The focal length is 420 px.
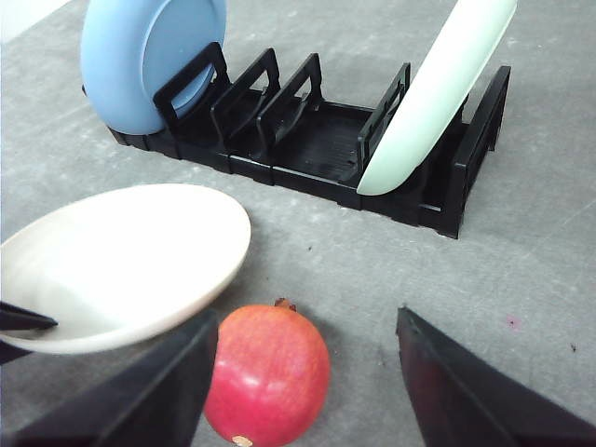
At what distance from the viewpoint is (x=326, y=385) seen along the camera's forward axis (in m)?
0.246

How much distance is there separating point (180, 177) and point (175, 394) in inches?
14.67

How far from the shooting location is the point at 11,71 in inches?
26.99

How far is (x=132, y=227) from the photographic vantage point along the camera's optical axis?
1.249ft

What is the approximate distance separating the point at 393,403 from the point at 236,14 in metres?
0.610

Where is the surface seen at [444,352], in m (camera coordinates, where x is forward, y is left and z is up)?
(0.096, -0.031, -0.030)

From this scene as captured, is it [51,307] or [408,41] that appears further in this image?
[408,41]

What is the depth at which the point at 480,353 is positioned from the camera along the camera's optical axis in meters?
0.273

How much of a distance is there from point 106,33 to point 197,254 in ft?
0.625

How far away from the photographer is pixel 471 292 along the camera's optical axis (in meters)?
0.300

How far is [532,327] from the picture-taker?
277mm

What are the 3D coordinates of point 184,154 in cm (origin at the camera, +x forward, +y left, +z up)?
(45.0, 12.9, 7.3)

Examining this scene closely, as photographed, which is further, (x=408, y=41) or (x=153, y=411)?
(x=408, y=41)

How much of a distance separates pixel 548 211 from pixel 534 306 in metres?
0.086

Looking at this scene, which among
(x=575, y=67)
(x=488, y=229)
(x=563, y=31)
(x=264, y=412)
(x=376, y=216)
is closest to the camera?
(x=264, y=412)

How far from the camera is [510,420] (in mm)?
71

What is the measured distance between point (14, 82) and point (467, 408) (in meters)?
0.795

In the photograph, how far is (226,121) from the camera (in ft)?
1.332

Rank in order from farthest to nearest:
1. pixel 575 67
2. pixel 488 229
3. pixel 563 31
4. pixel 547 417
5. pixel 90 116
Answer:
pixel 90 116 > pixel 563 31 > pixel 575 67 > pixel 488 229 > pixel 547 417

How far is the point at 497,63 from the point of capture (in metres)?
0.457

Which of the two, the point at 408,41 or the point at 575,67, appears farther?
the point at 408,41

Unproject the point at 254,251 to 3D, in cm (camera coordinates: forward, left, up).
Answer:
(36.0, 4.4, -2.5)

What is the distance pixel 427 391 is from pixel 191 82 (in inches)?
16.09
